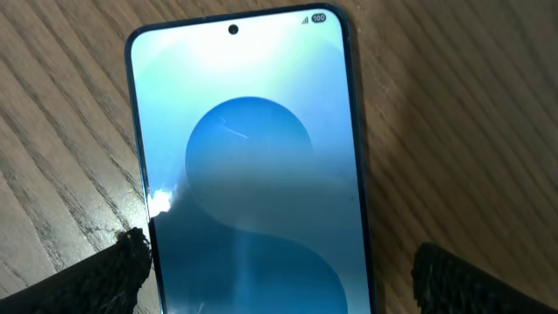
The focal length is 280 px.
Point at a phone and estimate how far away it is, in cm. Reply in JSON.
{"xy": [241, 79], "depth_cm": 9.9}
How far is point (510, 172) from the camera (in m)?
0.11
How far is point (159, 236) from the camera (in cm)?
10.1
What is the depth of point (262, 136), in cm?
10.0
